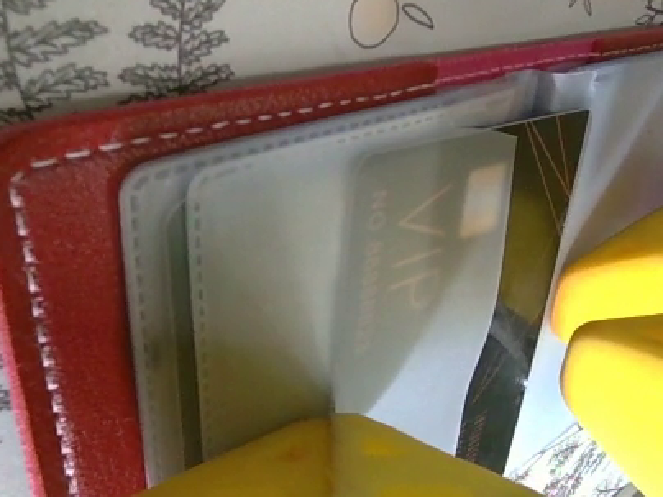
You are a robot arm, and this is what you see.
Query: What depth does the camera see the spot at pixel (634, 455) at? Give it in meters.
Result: Roughly 0.100 m.
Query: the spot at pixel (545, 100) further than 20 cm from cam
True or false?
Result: False.
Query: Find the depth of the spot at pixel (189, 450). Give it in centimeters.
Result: Roughly 8.1 cm.
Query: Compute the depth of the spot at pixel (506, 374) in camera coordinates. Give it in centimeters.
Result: Roughly 13.1 cm.
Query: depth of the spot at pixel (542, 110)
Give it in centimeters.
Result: Roughly 10.4 cm.
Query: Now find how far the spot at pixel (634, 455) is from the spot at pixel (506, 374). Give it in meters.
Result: Roughly 0.034 m.
